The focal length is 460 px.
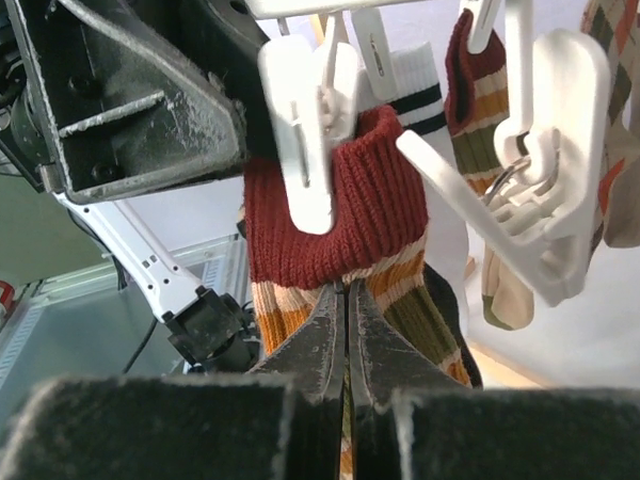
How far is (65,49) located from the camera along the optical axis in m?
0.152

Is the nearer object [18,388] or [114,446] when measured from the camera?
[114,446]

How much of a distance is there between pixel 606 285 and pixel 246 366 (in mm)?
477

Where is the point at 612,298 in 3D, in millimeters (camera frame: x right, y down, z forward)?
(365, 73, 545)

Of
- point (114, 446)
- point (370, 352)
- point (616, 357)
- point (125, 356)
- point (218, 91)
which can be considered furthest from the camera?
point (125, 356)

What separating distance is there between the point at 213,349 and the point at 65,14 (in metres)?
0.462

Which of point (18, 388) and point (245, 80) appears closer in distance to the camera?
point (245, 80)

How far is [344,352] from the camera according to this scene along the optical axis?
0.303 ft

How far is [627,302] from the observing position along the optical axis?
533 mm

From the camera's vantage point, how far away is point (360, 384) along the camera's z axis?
0.073 m

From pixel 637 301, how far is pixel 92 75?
609 millimetres

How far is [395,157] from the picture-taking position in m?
0.129

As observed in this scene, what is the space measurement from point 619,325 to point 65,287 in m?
0.973

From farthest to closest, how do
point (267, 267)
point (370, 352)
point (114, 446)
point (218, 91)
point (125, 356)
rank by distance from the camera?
point (125, 356) → point (267, 267) → point (218, 91) → point (370, 352) → point (114, 446)

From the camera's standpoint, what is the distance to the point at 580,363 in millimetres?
499

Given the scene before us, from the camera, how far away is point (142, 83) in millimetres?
135

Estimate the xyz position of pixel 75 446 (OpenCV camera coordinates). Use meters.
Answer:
(-0.016, 0.014, 0.032)

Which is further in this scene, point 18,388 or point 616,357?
point 18,388

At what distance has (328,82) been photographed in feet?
0.435

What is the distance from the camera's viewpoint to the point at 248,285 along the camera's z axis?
0.780 m

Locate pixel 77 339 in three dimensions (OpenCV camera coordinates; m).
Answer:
(-0.421, 0.174, 0.829)

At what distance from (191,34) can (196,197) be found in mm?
710

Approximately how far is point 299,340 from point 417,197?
6.2 cm
